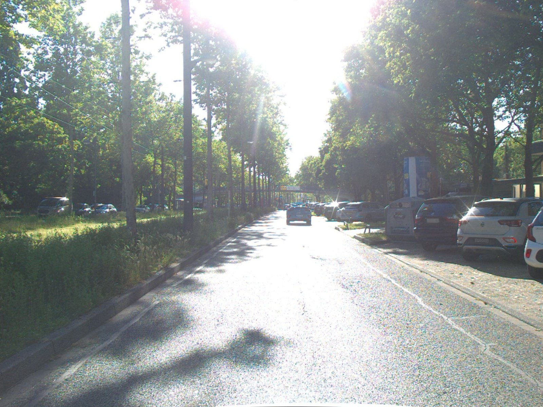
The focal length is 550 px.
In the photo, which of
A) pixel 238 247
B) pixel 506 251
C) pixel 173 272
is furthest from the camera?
pixel 238 247

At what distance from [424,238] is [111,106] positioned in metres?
39.1

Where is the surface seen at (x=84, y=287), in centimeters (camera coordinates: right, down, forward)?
(-245, 105, 730)

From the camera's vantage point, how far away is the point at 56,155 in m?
54.0

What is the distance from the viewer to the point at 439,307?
826 centimetres

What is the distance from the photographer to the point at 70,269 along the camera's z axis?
7.34 m

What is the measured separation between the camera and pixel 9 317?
569 cm

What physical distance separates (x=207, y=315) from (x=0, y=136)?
165 feet

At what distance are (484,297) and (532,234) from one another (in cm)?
248

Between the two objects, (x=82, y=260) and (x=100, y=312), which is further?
(x=82, y=260)

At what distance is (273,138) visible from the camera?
201 feet

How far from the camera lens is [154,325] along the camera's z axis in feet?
22.9

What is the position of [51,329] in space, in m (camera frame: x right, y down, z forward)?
(-2.34, 1.29, 5.95)

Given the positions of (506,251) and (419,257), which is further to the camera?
(419,257)

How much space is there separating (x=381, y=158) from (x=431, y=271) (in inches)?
1752

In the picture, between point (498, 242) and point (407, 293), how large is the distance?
443 centimetres

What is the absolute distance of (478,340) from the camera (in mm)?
6185

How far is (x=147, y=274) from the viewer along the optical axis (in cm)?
1017

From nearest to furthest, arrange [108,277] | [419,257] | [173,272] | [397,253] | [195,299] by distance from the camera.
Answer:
[108,277] < [195,299] < [173,272] < [419,257] < [397,253]

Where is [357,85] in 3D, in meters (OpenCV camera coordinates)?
(6.21, -8.17, 39.49)

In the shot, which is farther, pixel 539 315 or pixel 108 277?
pixel 108 277

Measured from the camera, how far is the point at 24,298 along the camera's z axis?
21.5 ft

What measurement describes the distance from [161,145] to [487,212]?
2109 inches
